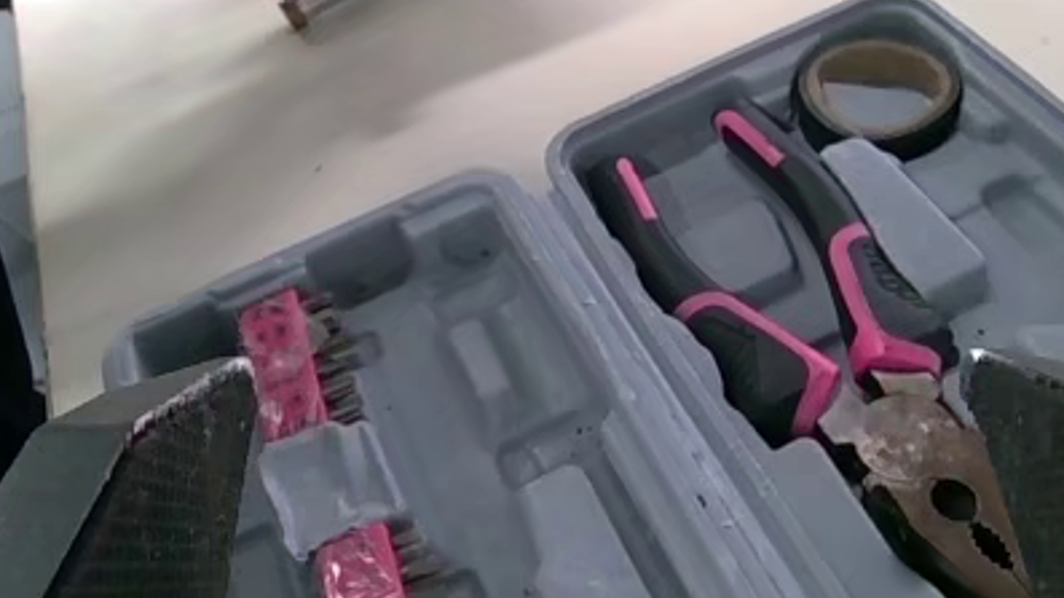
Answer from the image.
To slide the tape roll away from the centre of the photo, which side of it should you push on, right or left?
Left
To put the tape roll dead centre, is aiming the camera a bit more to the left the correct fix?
No
